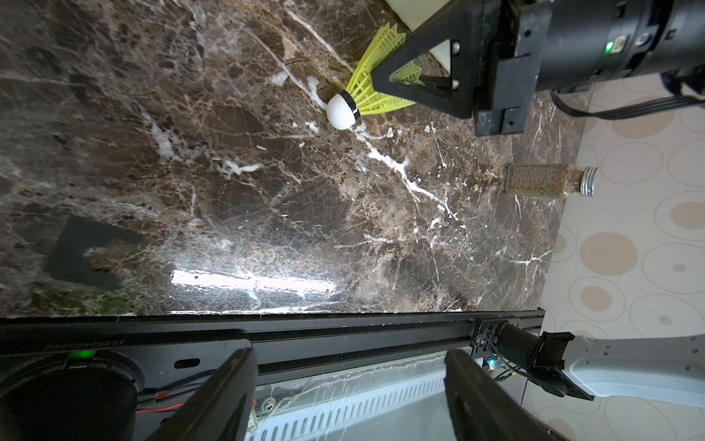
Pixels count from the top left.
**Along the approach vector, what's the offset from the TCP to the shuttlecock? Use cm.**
16.8

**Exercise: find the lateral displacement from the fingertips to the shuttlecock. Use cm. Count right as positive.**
+0.8

